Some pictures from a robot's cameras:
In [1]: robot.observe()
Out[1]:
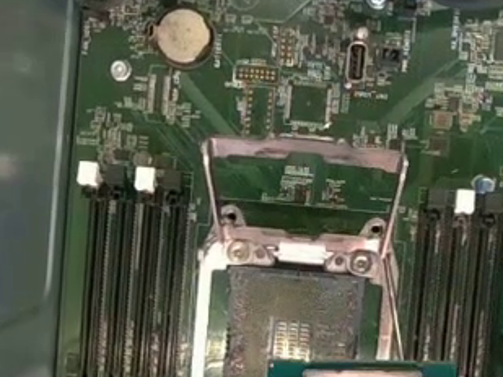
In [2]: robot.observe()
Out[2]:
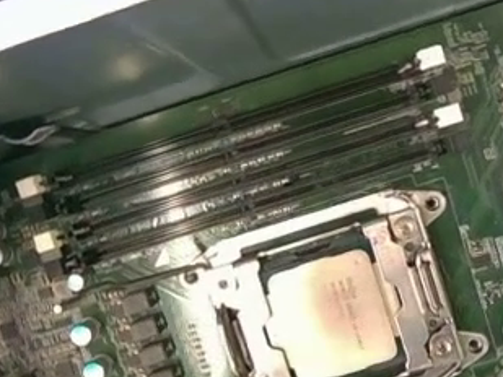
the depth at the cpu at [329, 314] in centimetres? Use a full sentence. As far as I can tell, the cpu at [329, 314] is 23.4 cm from the camera.
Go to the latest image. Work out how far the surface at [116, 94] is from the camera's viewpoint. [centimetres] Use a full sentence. Seen from the camera, the surface at [116, 94] lies at a depth of 21.3 cm.
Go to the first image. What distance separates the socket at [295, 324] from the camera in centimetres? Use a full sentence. Looking through the camera, the socket at [295, 324] is about 24.6 cm away.
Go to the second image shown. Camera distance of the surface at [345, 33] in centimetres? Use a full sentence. The camera is separated from the surface at [345, 33] by 21.7 cm.
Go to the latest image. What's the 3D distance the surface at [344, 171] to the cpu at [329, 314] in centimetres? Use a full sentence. A string stretched from the surface at [344, 171] to the cpu at [329, 314] would measure 5.3 cm.
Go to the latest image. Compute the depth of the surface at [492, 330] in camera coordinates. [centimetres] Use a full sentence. In camera coordinates, the surface at [492, 330] has a depth of 23.4 cm.
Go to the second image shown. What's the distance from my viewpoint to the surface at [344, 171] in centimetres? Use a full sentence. The surface at [344, 171] sits 23.6 cm from the camera.
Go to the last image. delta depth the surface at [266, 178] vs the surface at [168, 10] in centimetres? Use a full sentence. From the viewpoint, the surface at [266, 178] is farther than the surface at [168, 10] by approximately 10.3 cm.
